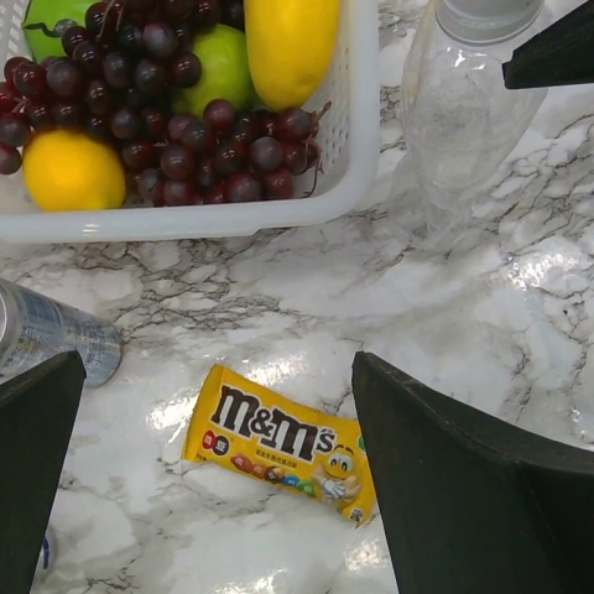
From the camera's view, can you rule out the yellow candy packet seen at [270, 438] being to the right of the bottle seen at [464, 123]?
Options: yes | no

yes

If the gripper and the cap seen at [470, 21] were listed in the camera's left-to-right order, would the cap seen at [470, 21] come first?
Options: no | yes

no

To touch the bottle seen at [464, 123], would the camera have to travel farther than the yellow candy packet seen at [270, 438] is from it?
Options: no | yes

no

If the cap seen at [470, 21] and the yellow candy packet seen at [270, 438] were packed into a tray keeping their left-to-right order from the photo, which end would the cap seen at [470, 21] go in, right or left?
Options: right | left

right

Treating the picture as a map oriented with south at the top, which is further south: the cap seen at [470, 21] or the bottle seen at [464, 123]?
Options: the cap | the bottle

the cap

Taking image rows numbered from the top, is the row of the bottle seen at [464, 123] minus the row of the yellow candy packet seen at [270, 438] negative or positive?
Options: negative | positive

negative

